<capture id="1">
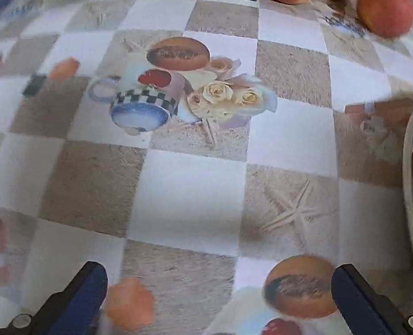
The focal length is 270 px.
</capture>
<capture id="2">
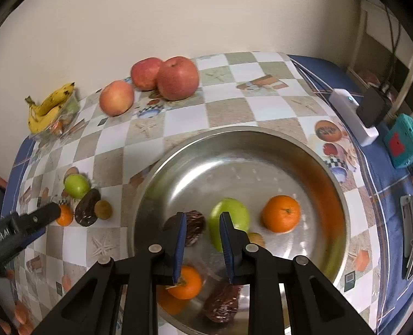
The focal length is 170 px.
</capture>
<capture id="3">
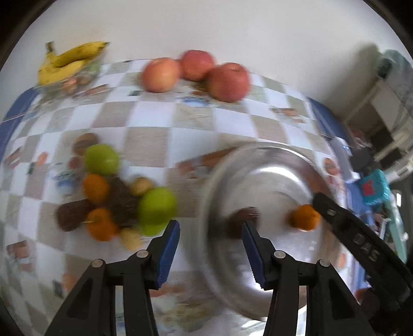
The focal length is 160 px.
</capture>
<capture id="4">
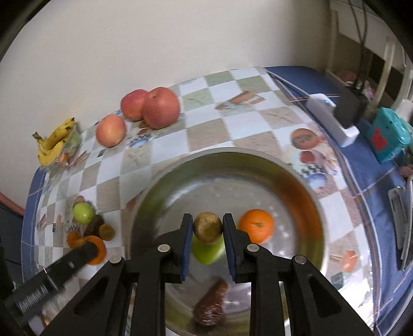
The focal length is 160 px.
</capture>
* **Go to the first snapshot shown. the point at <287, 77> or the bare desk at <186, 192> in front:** bare desk at <186, 192>
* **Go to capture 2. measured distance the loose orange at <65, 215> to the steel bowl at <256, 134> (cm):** 29.0
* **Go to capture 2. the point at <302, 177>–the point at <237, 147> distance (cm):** 8.4
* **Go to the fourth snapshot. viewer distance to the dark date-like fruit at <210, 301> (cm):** 12.4
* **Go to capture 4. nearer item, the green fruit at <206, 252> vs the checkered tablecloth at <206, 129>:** green fruit
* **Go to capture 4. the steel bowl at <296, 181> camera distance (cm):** 15.5
